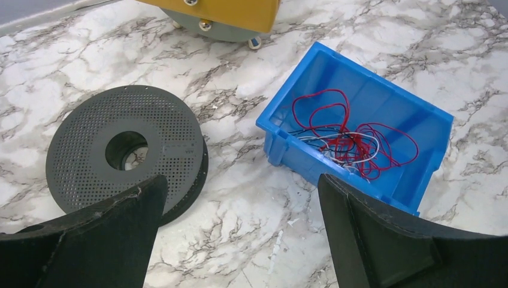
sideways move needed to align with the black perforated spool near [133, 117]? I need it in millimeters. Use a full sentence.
I need to move sideways to line up with the black perforated spool near [133, 117], and the move is 160mm to the left.

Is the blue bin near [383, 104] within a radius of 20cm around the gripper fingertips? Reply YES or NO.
NO

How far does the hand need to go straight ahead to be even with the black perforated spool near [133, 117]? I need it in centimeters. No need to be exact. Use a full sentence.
To be level with the black perforated spool near [133, 117], the gripper must still advance 18cm.

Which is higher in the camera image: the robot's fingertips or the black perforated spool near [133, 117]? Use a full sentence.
In the camera image, the black perforated spool near [133, 117] appears higher than the robot's fingertips.

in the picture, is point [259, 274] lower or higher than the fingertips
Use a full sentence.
In the picture, point [259, 274] appears lower than the fingertips.

